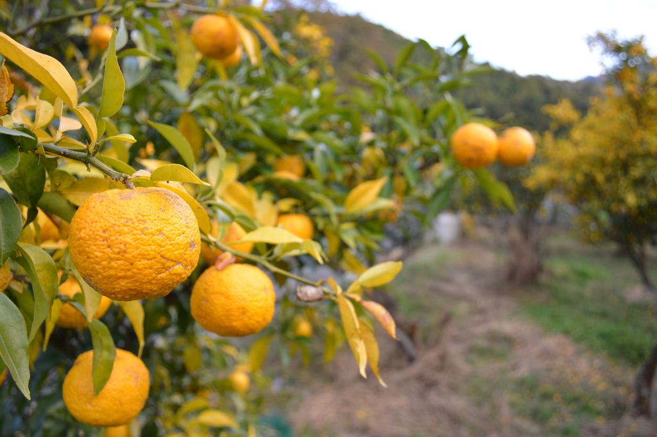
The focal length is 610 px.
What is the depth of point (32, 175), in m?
0.359
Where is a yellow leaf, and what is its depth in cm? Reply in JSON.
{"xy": [111, 82], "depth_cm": 33.9}
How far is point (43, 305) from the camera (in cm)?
36.0
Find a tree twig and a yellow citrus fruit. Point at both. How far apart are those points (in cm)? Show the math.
Tree twig: pixel (88, 162), depth ≈ 35.0 cm
Yellow citrus fruit: pixel (134, 243), depth ≈ 32.6 cm
Offset in the image plane ≈ 5.7 cm
Depth offset = 35.0 − 32.6 = 2.4 cm
Total distance = √(offset in the image plane² + depth offset²) = √(5.7² + 2.4²) = 6.2 cm
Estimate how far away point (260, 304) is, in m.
0.445
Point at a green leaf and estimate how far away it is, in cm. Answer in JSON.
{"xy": [39, 280], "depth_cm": 35.6}
